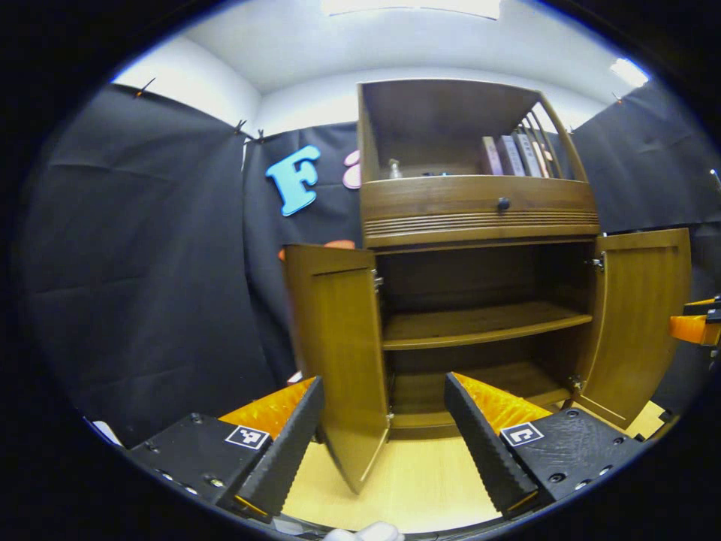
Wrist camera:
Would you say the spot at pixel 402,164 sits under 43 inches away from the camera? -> Yep
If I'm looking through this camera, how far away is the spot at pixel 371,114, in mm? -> 600 millimeters
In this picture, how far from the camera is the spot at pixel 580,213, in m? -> 0.343 meters
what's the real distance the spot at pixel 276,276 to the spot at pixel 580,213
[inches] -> 40.3 inches
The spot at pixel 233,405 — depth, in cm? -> 68.5 centimeters
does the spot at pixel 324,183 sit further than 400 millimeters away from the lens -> Yep
